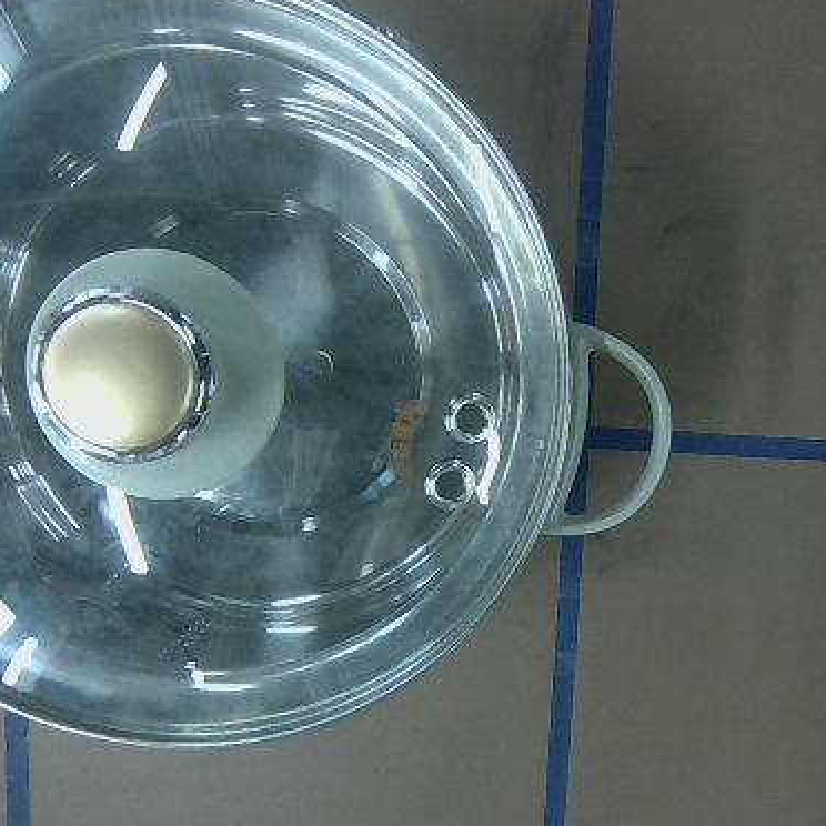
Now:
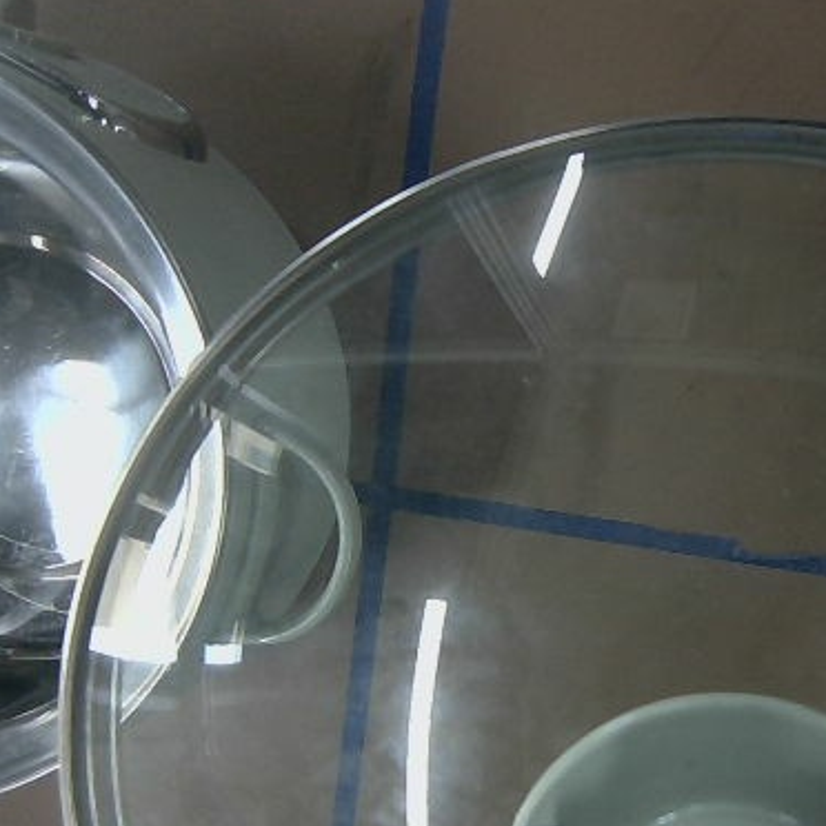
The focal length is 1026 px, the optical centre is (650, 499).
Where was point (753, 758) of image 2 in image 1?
out of view
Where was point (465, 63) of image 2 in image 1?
[633, 24]
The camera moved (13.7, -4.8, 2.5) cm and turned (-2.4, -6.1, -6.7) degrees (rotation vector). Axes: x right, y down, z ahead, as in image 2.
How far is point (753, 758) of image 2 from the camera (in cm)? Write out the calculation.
In image 1: out of view, so can't triangulate
Depth ≈ 14.0 cm
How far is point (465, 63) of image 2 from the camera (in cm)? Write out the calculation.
In image 1: (633, 24)
Lens distortion: small
Without the rotation = (633, 24) rotated by (2.4, 6.1, 6.7) degrees = (803, -25)
Shift in x = 803 - 465 = 338 px
Pixels from centre = 803 - 650 = 153 px
Depth = (focal length · move right - pixels from centre · move ahead) / shift = (1026 · 13.7 - 153 · 2.5) / 338 = (14056.2 - 382.5) / 338 = 13673.7 / 338 = 40.5 cm
